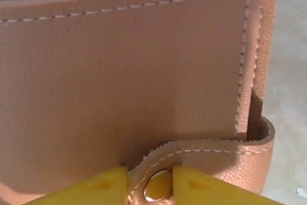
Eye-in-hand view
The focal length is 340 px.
[INFO] L/R of the card holder at (106,70) w.r.t. gripper: Left.
[INFO] the snap at (158,184) left-right offset: 0.2 cm right.
[INFO] viewer distance to the card holder at (106,70): 7.8 cm.
[INFO] tool-frame up/down offset to the card holder at (106,70): 3.6 cm up.
